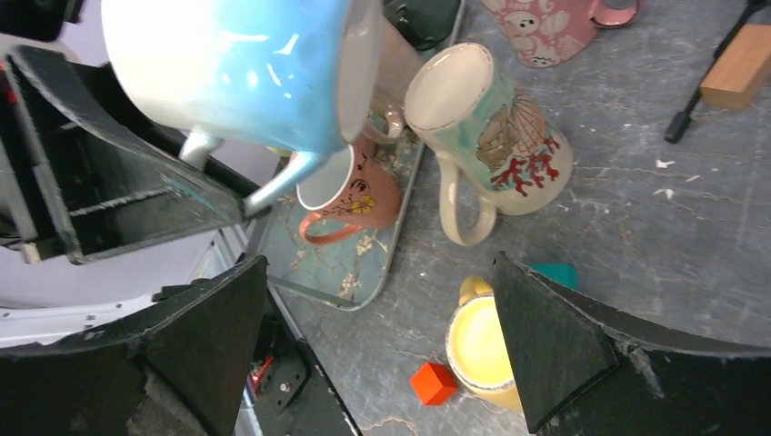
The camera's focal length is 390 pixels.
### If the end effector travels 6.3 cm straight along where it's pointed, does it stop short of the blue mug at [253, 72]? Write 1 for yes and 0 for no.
0

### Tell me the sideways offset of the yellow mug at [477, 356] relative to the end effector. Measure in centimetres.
5.7 cm right

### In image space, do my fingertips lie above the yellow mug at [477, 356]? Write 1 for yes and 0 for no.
1

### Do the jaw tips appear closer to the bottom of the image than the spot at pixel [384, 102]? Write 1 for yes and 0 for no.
1

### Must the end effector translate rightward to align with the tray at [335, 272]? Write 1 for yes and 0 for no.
0

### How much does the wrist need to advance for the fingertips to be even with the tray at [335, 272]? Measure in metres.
About 0.175 m

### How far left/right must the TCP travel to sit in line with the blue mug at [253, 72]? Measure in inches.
1.8 in left

